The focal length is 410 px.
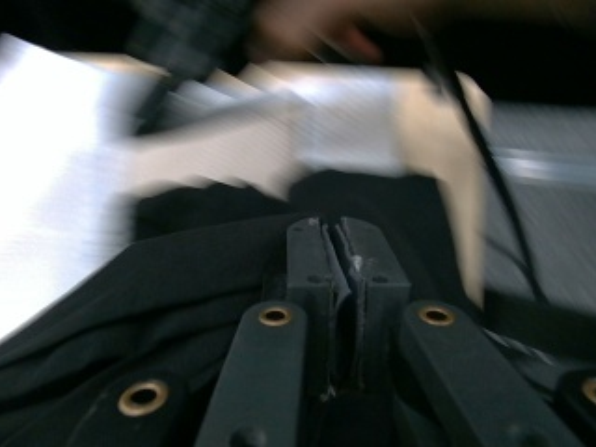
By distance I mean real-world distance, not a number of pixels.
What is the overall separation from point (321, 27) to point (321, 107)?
0.215 metres

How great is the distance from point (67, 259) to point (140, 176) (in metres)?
0.101

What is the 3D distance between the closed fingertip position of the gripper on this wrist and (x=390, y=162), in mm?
254

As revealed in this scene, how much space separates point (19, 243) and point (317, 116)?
291 mm

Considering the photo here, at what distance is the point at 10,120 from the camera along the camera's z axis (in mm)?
479

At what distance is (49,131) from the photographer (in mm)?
454

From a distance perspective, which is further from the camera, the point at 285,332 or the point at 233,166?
the point at 233,166

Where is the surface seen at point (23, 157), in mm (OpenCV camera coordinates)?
(-294, -71, 430)

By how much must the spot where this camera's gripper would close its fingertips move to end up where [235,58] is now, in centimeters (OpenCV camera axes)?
(-4.2, -9.3, 9.5)

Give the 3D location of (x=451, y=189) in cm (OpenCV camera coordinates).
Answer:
(12.6, -2.8, 33.2)

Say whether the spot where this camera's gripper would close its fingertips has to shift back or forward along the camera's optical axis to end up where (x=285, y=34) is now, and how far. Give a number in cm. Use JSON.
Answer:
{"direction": "forward", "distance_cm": 7.6}

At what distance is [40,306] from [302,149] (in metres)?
0.246

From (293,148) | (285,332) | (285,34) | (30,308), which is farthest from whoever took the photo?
(293,148)

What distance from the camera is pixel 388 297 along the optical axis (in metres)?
0.078

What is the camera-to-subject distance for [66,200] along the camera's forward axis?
377 mm

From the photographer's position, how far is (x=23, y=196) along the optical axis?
38.9 centimetres

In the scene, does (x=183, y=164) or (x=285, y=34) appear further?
(x=183, y=164)

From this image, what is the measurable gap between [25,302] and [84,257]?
5.2cm

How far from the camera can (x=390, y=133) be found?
1.216ft

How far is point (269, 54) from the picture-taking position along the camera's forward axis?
201 millimetres

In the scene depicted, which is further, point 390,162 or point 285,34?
point 390,162

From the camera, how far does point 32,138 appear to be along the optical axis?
45.0cm

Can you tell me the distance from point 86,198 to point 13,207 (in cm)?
7.2

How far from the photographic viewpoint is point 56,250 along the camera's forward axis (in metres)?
0.338

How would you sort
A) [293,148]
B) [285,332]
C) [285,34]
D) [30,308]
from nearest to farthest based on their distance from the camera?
1. [285,332]
2. [285,34]
3. [30,308]
4. [293,148]

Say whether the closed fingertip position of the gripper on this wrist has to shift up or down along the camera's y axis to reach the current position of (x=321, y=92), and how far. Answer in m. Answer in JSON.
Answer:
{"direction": "up", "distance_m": 0.140}

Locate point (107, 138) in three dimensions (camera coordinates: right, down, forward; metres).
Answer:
(-0.204, -0.091, 0.431)
